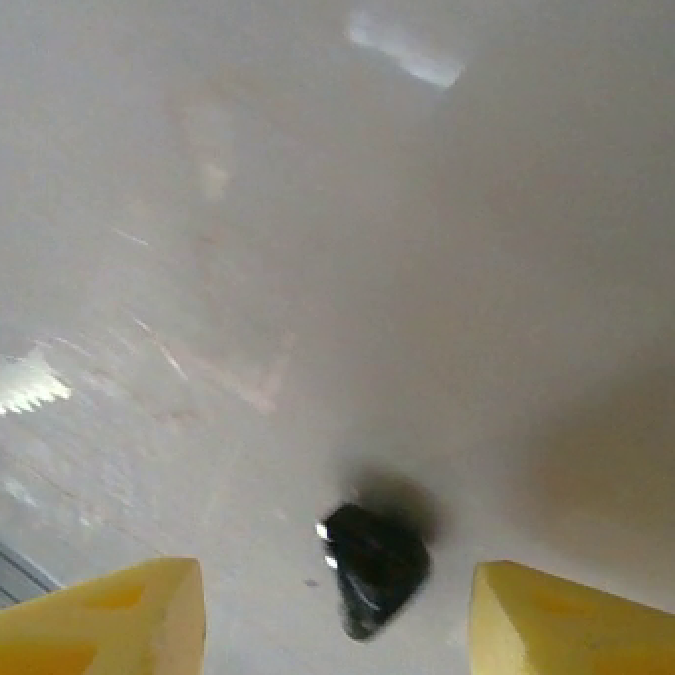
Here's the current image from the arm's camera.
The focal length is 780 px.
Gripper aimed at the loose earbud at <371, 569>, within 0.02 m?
yes
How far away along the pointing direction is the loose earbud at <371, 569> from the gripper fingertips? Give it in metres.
0.010 m
